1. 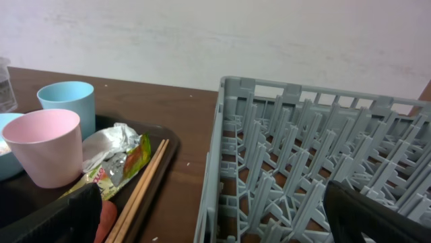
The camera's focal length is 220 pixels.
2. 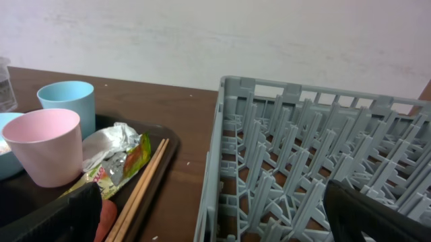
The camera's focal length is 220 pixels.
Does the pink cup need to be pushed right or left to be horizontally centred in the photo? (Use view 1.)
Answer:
right
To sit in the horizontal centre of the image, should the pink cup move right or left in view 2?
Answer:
right
